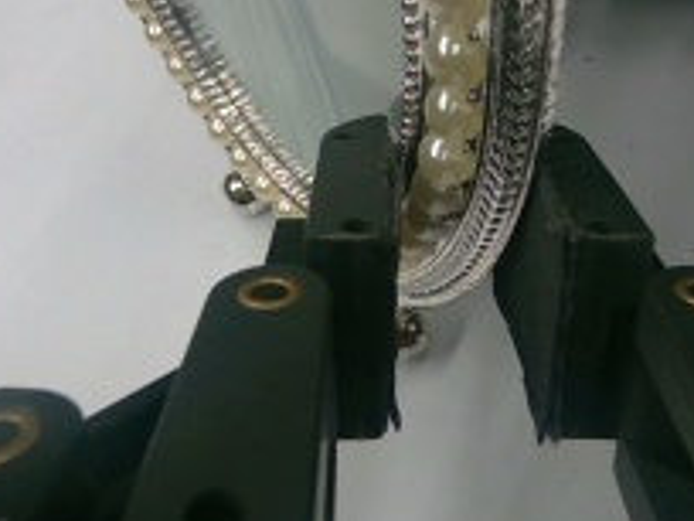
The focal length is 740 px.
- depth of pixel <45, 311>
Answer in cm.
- About 20.2 cm.
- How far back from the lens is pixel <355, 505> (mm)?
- Close to 144 mm.
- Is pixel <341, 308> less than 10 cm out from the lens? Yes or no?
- yes
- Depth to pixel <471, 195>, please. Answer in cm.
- About 9.5 cm.
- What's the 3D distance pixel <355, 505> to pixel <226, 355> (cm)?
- 8.4 cm or so.
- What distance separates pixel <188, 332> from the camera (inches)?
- Looks like 7.0 in.
